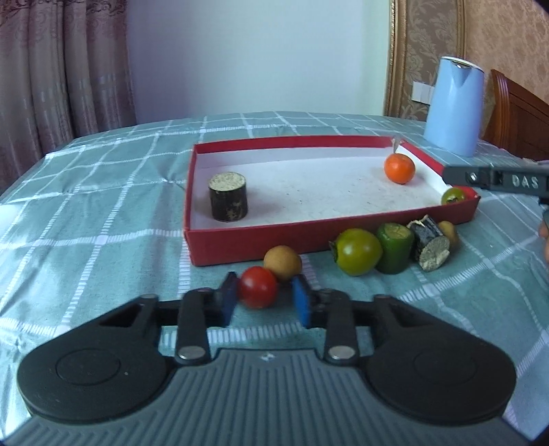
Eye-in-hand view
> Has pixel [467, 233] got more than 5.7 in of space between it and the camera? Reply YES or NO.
YES
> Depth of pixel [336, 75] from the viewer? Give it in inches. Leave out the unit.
39.9
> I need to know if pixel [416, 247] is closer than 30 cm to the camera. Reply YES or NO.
YES
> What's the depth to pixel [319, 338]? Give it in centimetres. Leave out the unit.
13.9
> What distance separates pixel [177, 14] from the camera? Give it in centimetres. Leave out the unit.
86.1
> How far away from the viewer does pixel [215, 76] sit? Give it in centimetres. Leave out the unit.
105.2
